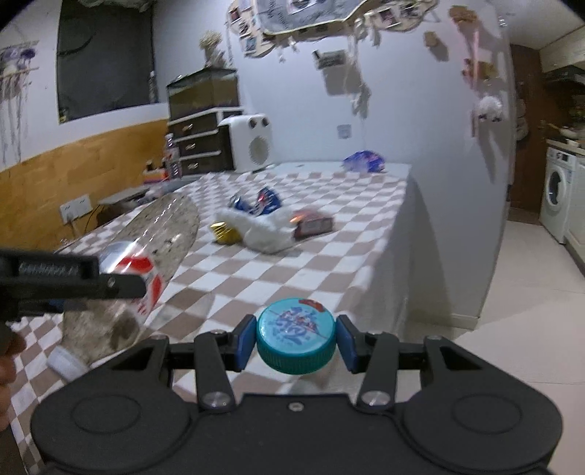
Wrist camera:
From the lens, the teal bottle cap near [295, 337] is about 12 cm away.
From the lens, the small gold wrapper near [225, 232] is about 43 cm away.
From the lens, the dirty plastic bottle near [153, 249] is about 19 cm away.
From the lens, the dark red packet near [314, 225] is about 42 cm away.
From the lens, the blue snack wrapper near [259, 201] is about 49 cm away.
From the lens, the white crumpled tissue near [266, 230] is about 37 cm away.
